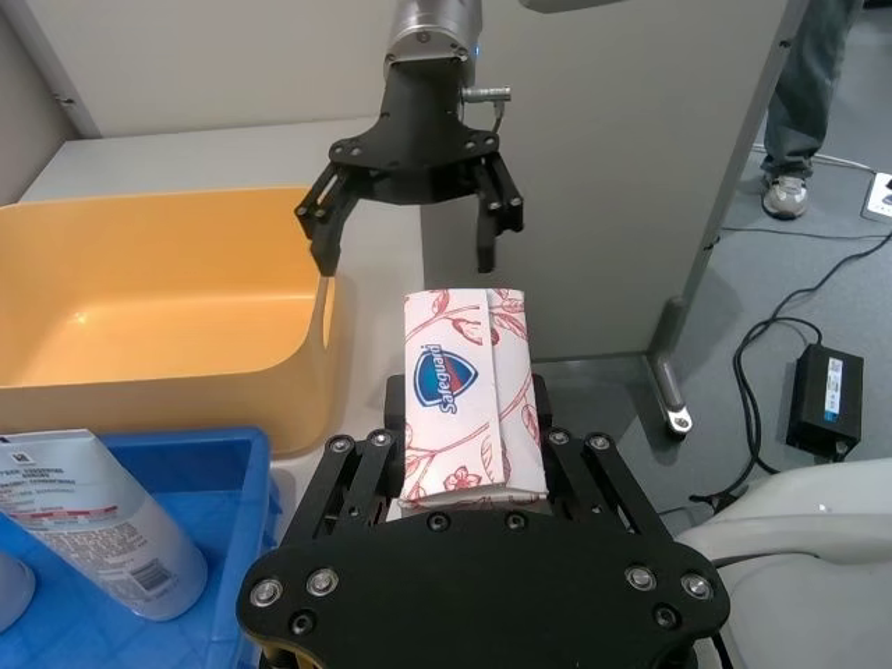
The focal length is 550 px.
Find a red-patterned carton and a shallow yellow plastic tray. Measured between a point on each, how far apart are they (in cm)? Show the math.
Red-patterned carton: at (471, 425), depth ≈ 14.2 cm
Shallow yellow plastic tray: at (165, 312), depth ≈ 49.8 cm
Gap in the image plane ≈ 26.6 cm
Depth gap = 49.8 − 14.2 = 35.6 cm
Distance = √(gap in the image plane² + depth gap²) = √(26.6² + 35.6²) = 44.4 cm
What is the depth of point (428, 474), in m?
0.14
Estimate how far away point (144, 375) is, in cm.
45.5
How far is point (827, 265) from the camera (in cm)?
166.4
